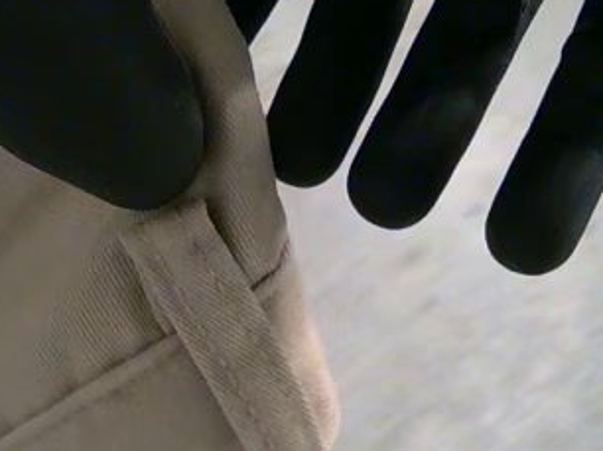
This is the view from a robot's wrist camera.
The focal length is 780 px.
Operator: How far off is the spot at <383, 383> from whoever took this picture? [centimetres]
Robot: 61.0 centimetres
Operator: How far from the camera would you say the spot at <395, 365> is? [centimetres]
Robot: 62.1 centimetres
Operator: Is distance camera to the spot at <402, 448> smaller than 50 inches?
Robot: yes
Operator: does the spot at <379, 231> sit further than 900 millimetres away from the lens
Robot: no
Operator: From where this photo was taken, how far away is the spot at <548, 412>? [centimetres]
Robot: 64.3 centimetres
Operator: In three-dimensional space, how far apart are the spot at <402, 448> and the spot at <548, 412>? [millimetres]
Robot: 142 millimetres
